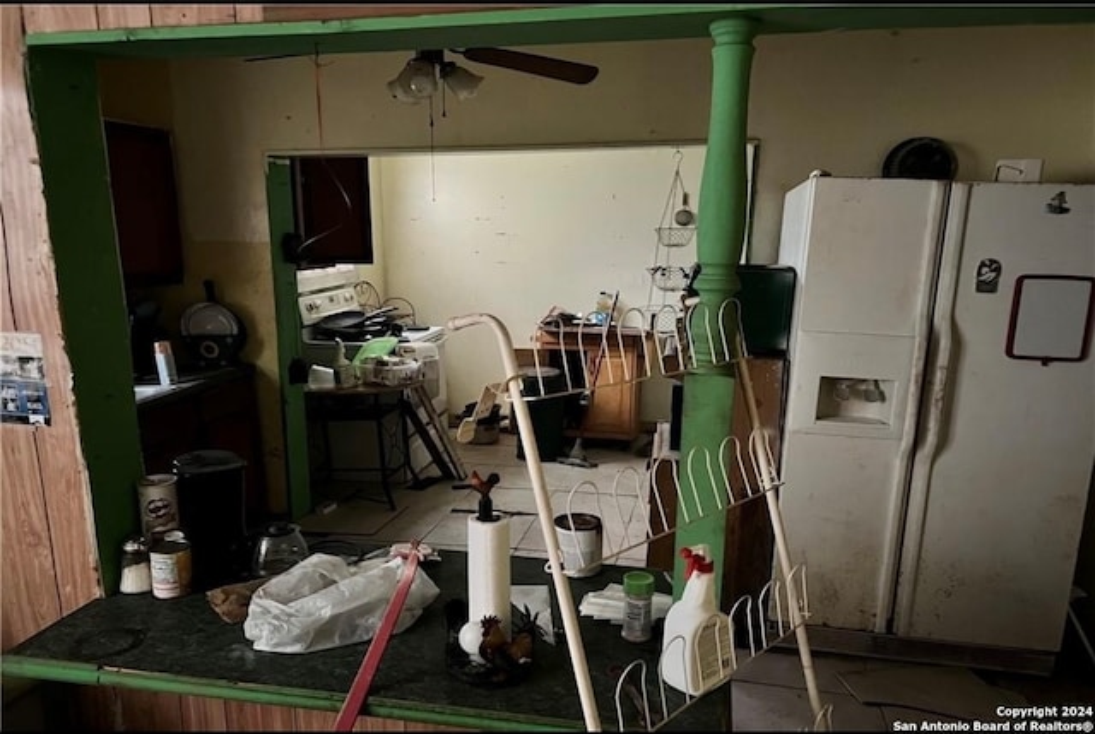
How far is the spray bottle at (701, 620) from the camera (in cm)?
131.4
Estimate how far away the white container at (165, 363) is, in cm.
325.0
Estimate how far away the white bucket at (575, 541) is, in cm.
172.8
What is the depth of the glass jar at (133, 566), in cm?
167.2
